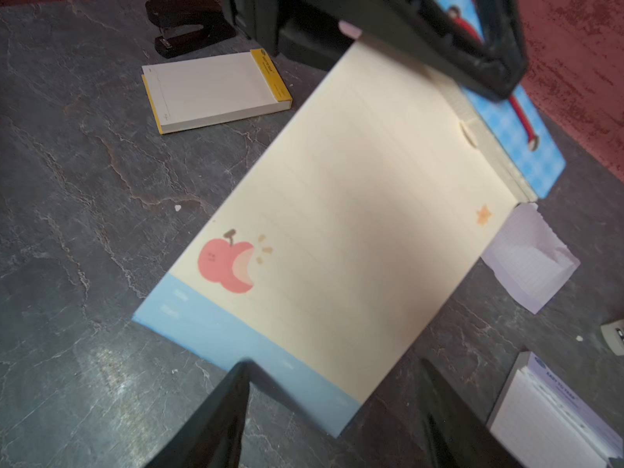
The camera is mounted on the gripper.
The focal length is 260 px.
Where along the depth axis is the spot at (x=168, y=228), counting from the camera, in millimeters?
approx. 247 mm

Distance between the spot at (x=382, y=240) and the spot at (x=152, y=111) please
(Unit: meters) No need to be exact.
approx. 0.31 m

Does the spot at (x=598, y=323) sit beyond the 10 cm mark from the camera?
yes

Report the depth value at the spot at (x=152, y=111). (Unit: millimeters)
approx. 299 mm

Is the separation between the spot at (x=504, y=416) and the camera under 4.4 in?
no

